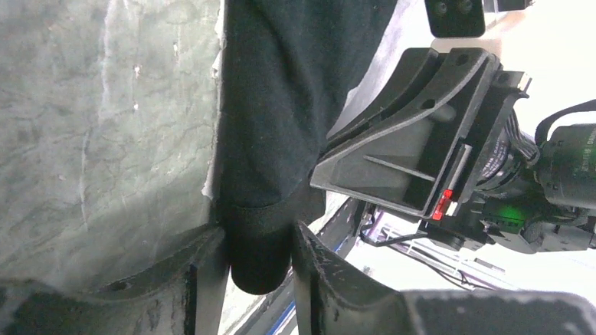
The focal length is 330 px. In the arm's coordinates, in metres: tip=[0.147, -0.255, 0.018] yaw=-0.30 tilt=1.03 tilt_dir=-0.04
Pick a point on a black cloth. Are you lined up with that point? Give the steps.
Black cloth: at (301, 44)
Spot straight below the gripper: (234, 214)
Offset right in the image ≈ 0.024 m
Offset up in the image ≈ 0.073 m
Image right, in the arm's axes = (cos(yaw), sin(yaw)) = (cos(-0.30), sin(-0.30)) = (0.955, -0.296)
Image up, in the arm's axes = (-sin(yaw), cos(yaw)) = (0.296, 0.955)
Move = offset right * image right + offset up * image up = 0.024 * (0.955, -0.296) + 0.073 * (0.296, 0.955) = (0.045, 0.063) m
Target = tip + move = (0.147, -0.255) + (0.045, 0.063) = (0.192, -0.192) m
Length of the move = sqrt(0.045^2 + 0.063^2) = 0.077 m
Lined up (within 0.02 m)? 0.077 >= 0.02, so no
